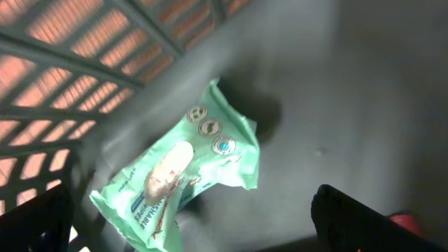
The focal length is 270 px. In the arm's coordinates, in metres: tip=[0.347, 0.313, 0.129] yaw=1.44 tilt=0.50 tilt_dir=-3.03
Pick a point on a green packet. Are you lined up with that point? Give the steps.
Green packet: at (203, 155)
Where the gripper would land: (205, 163)
Error right in the image ~ -0.002 m
Error up in the image ~ 0.005 m
Image right, in the arm's axes = (cos(yaw), sin(yaw)) = (cos(1.44), sin(1.44)) = (0.130, 0.991)
Image up, in the arm's axes = (-sin(yaw), cos(yaw)) = (-0.991, 0.130)
Move = error right * image right + error up * image up = -0.002 * (0.130, 0.991) + 0.005 * (-0.991, 0.130) = (-0.005, -0.001) m
Goal = tip + move = (0.347, 0.313) + (-0.005, -0.001) = (0.342, 0.312) m
Length of the move = sqrt((-0.005)**2 + (-0.001)**2) = 0.005 m
Lined up (within 0.02 m)? 0.005 < 0.02, so yes
